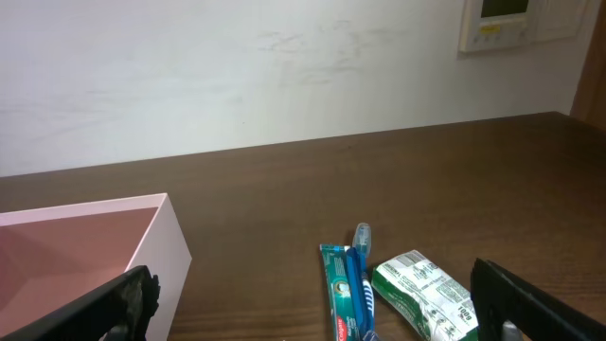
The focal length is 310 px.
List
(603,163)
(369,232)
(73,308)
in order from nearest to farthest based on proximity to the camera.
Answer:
(73,308) < (369,232) < (603,163)

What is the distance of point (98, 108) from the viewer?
0.573 meters

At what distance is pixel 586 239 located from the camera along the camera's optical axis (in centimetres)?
32.4

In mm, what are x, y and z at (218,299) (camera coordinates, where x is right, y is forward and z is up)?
(-82, 304, -129)

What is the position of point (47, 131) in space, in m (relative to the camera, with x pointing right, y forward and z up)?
(-0.489, 0.588, 0.074)

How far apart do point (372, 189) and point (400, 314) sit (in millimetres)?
205

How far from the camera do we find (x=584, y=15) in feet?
1.800

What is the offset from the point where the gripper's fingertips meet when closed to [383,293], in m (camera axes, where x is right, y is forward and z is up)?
(0.074, 0.179, -0.076)

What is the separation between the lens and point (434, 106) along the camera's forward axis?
613 millimetres

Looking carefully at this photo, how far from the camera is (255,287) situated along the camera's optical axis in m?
0.312

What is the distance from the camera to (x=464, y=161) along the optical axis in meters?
0.494

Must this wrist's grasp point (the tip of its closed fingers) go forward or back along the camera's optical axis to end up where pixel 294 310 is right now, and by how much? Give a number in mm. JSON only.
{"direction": "forward", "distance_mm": 189}

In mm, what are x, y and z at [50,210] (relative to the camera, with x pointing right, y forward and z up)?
(-260, 316, -43)

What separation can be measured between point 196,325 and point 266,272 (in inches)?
3.29

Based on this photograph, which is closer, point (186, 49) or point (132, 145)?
point (186, 49)

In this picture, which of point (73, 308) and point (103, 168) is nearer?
point (73, 308)

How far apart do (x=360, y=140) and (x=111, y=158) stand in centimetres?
50.6

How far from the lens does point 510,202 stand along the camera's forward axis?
15.40 inches

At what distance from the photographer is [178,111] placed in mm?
585

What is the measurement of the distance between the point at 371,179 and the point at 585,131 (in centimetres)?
41.8

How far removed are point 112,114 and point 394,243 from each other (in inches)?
21.79

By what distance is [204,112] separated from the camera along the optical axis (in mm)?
590

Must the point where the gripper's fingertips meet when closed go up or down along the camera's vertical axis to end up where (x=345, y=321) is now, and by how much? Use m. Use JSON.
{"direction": "down", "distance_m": 0.087}

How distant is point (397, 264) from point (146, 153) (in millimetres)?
543

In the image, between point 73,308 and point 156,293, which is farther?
point 156,293

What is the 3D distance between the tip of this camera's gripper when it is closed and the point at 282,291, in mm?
228

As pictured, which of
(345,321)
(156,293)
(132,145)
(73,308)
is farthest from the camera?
(132,145)
